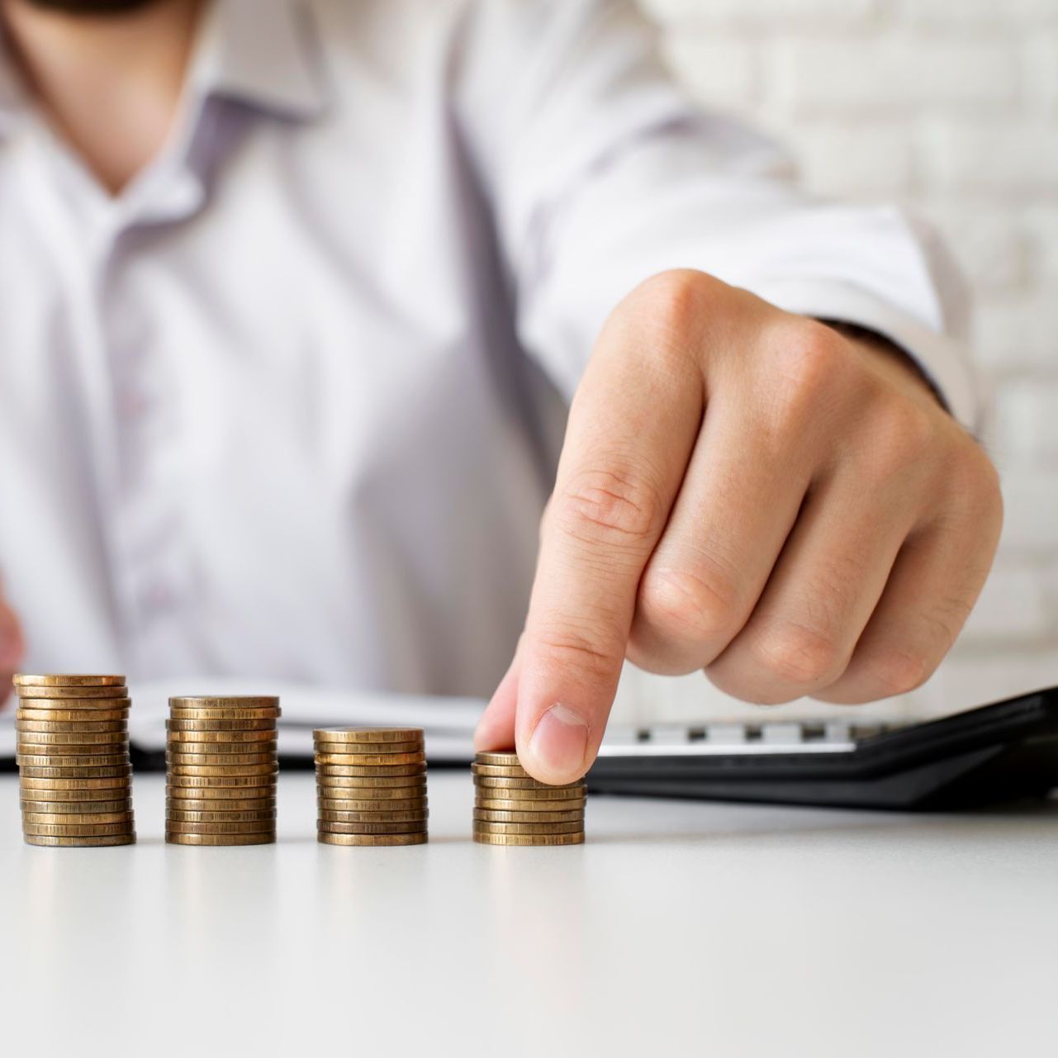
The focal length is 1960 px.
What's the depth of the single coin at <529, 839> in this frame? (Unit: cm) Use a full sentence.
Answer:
The single coin at <529, 839> lies at roughly 38.3 centimeters from the camera.
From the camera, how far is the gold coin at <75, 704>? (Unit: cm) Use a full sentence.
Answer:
The gold coin at <75, 704> appears at a camera distance of 39.0 centimeters.
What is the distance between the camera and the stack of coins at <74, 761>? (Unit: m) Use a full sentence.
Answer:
The camera sees the stack of coins at <74, 761> at a depth of 0.389 meters.
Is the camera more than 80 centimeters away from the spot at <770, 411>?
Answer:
no
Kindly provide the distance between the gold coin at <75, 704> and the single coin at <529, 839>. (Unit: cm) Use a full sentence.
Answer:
Taking depth into account, the gold coin at <75, 704> and the single coin at <529, 839> are 9.4 centimeters apart.
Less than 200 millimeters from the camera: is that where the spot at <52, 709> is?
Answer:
no
